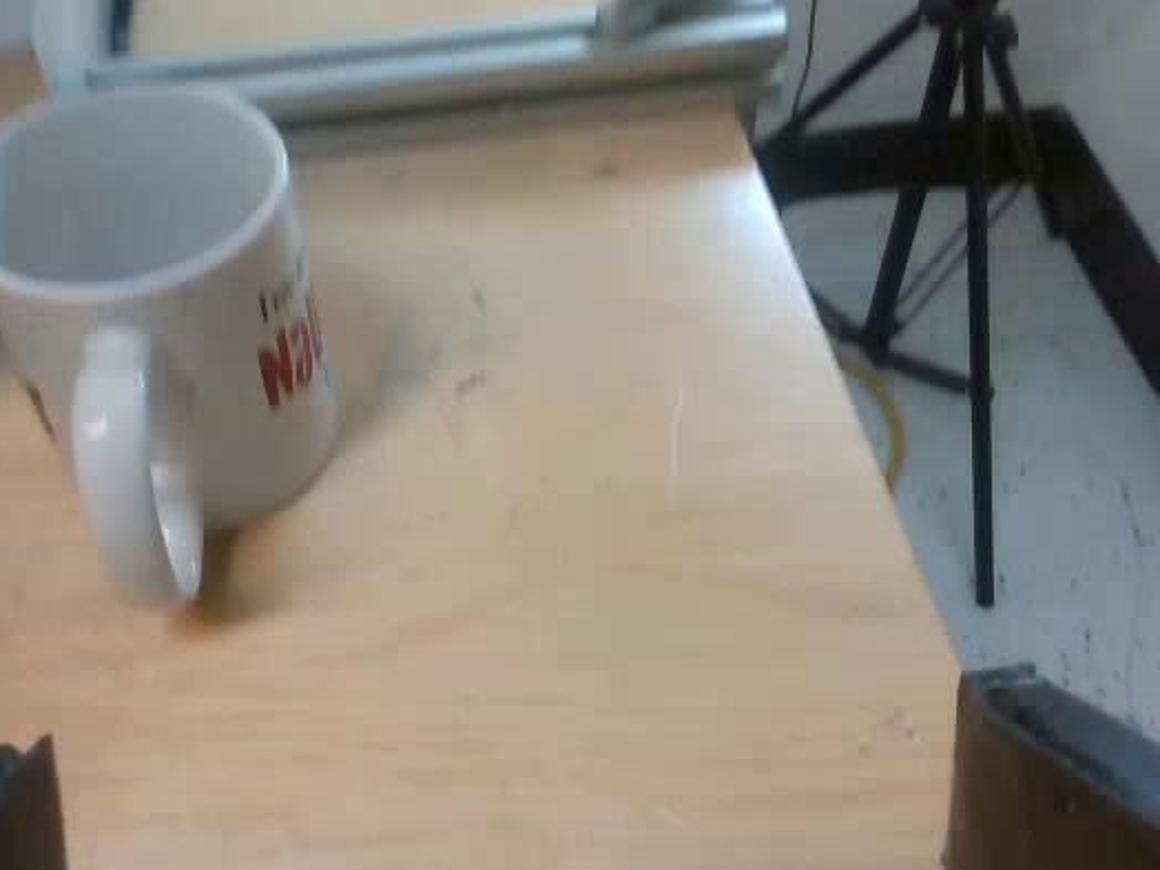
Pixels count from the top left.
What is the length of the white mug at its widest or tallest, whichever is longer (mm)?
=> At its longest, the white mug measures roughly 118 millimetres.
Not the length, the width: how wide is the white mug (mm)?
=> To fit around the white mug, the fingers should spread 75 millimetres.
Tell me the distance between the black tripod at (979, 233) and the white mug at (153, 322). Measure in mm.
=> Between the black tripod and the white mug, the distance is 951 millimetres.
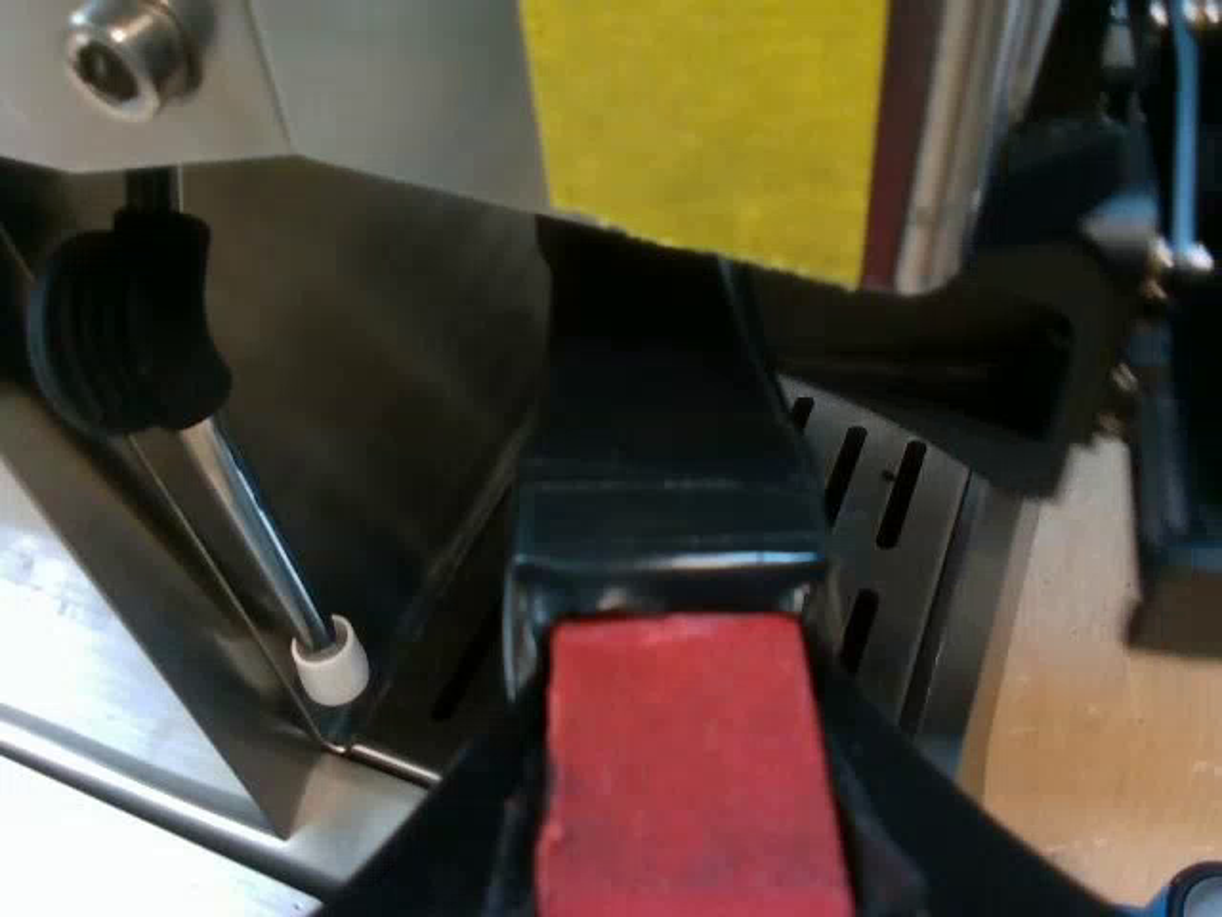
Not the length, the width: how wide is the black knob (mm)?
=> To fit around the black knob, the fingers should spread 22 millimetres.
Tell me the distance between the yellow label at (707, 115) and the slotted drip tray at (869, 516). Measure in mm.
=> Between the yellow label and the slotted drip tray, the distance is 212 millimetres.
